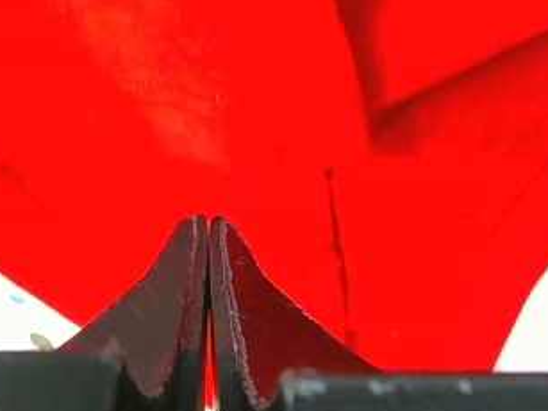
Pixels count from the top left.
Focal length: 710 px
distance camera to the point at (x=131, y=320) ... 9.0 cm
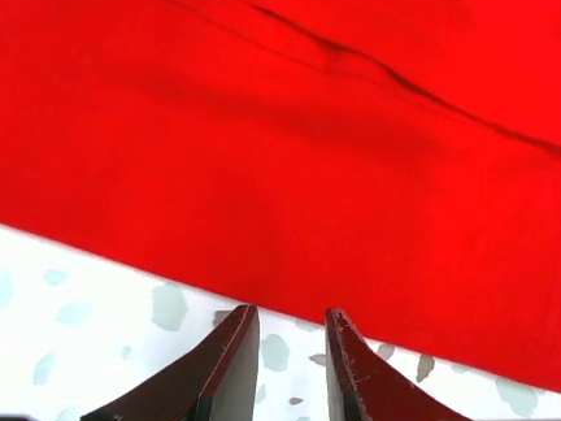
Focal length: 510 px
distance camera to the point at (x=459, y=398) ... 21.5 cm
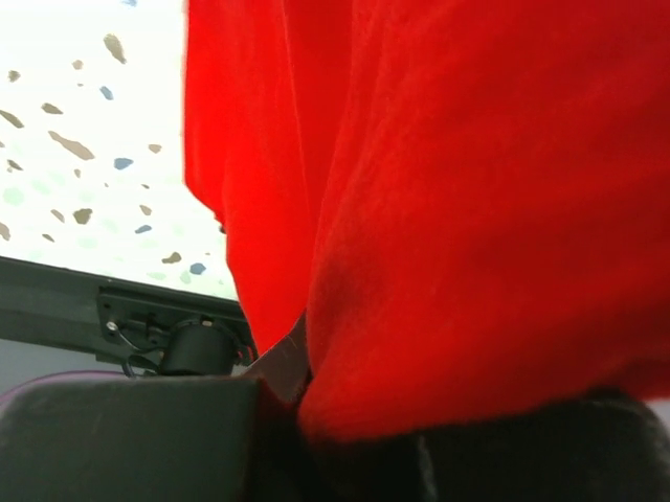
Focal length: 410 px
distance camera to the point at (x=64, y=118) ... 27.3 cm
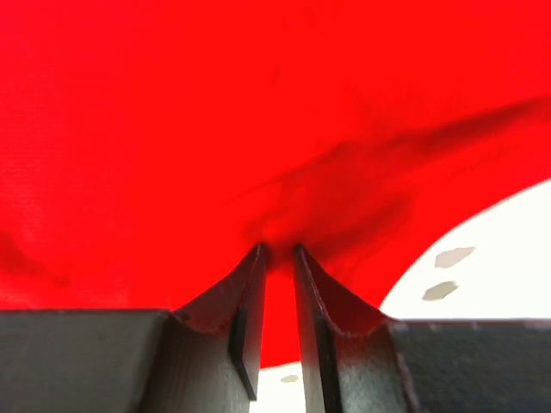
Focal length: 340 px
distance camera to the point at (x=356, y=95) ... 10.6 cm
